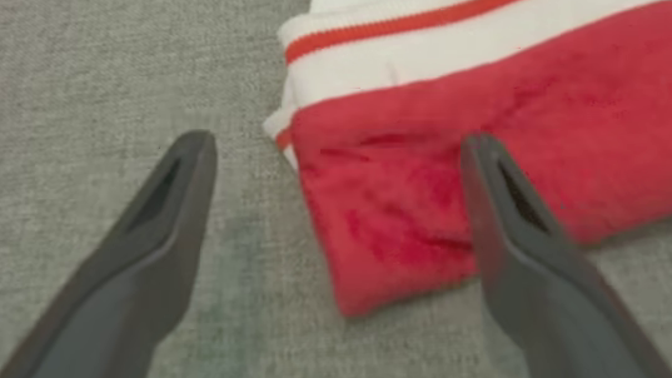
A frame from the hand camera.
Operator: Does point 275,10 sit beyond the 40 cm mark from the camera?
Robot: no
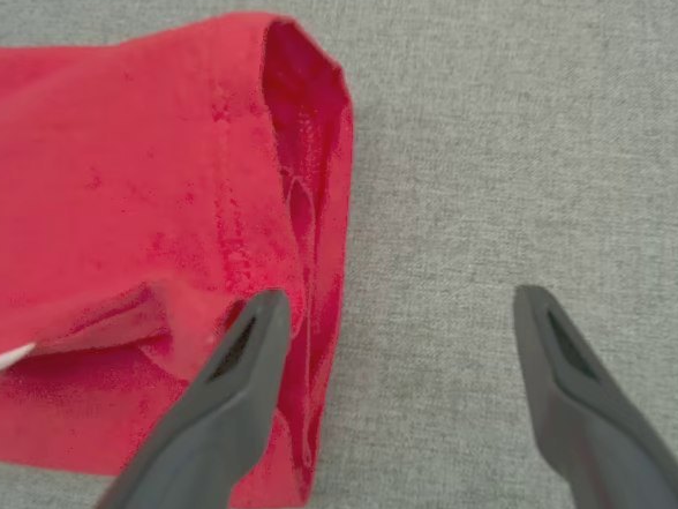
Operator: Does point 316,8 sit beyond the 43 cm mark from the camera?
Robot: no
